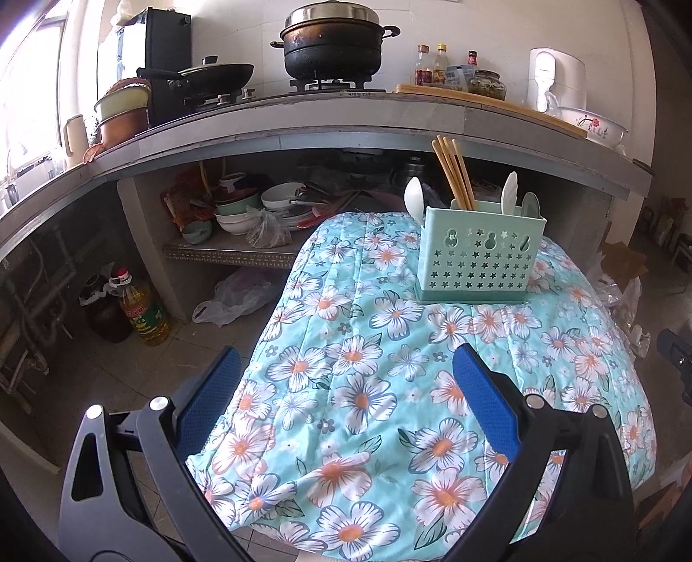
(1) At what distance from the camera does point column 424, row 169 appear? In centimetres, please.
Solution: 87.6 centimetres, roughly.
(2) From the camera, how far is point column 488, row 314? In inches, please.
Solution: That's 13.5 inches.
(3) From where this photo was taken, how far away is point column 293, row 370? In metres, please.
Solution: The depth is 0.295 metres.
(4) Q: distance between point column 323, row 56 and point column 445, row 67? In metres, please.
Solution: The distance is about 0.495 metres.
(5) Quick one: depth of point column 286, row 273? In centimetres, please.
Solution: 108.5 centimetres, roughly.
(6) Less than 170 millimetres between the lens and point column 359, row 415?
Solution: Nope
